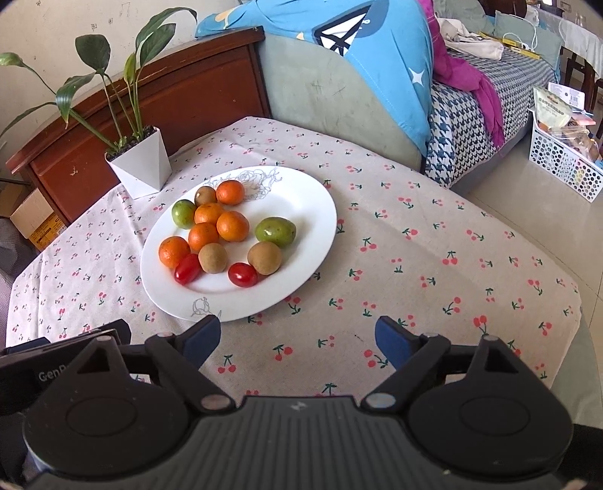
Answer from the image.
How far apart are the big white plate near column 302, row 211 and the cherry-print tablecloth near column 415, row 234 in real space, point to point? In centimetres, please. 11 cm.
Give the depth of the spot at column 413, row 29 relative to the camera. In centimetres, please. 22 cm.
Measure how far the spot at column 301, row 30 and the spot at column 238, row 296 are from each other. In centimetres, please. 38 cm.
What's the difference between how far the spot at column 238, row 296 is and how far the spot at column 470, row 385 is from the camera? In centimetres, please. 16 cm.
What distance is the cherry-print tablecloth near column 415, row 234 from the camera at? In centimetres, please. 24 cm.
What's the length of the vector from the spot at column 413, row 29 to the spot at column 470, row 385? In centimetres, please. 34 cm.
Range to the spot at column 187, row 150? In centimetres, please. 45 cm.
